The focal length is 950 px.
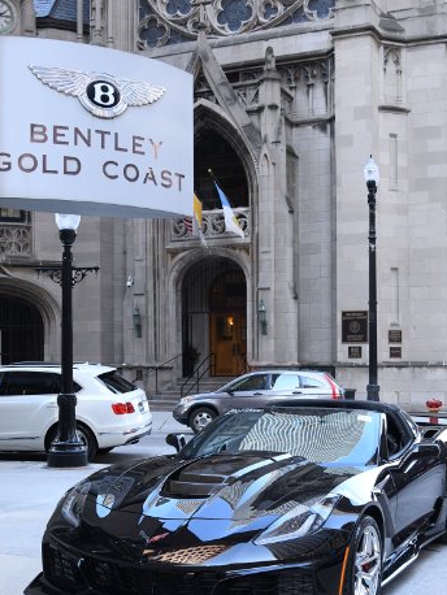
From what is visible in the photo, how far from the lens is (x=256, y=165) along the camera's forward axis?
28.7m

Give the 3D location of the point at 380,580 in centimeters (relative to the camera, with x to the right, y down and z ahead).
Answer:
(98, 176, 590)

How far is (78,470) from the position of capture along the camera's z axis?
525 inches

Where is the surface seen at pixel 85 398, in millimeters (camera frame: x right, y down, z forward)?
(-2145, 1562, 14805)

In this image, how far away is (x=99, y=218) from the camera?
31284mm

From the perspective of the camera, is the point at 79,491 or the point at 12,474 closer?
the point at 79,491

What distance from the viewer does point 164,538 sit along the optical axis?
17.3 feet

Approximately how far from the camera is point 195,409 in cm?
1941

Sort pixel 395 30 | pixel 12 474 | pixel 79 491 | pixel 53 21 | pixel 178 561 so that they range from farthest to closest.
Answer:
pixel 53 21 > pixel 395 30 > pixel 12 474 > pixel 79 491 > pixel 178 561

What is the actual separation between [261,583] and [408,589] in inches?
75.4

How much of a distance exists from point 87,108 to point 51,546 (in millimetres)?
5943

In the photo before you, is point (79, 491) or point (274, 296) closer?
point (79, 491)

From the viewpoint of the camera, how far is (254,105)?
29.5 meters

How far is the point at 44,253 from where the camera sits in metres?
31.9

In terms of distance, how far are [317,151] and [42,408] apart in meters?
16.8

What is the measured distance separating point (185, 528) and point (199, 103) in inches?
1006

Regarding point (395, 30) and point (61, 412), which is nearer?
point (61, 412)

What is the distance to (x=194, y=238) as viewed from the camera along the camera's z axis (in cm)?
3012

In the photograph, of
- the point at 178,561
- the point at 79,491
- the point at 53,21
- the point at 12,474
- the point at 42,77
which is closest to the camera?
the point at 178,561

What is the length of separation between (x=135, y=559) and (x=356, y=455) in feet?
6.61

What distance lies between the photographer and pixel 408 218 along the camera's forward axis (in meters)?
28.2

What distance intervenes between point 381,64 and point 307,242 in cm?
576

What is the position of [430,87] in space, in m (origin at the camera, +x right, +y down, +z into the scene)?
(6.17, -6.25, 28.24)
